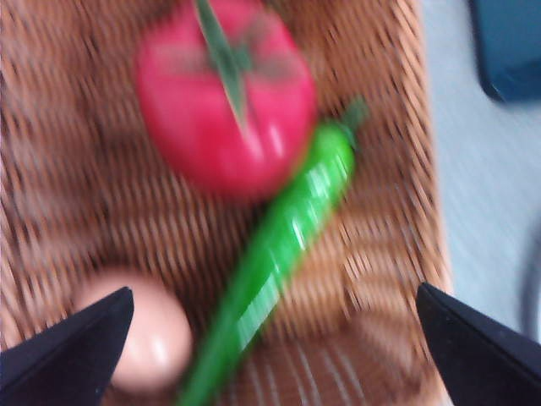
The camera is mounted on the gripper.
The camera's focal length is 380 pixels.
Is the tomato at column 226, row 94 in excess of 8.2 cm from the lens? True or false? true
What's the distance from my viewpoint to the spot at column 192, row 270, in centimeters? approx. 21.6 cm
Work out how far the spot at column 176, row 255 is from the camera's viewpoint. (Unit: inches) approx. 8.5 in
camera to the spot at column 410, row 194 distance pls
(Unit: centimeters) approx. 18.0 cm
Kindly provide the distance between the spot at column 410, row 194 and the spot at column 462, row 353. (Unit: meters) approx. 0.094 m
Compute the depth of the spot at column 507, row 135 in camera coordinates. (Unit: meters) approx. 0.249 m
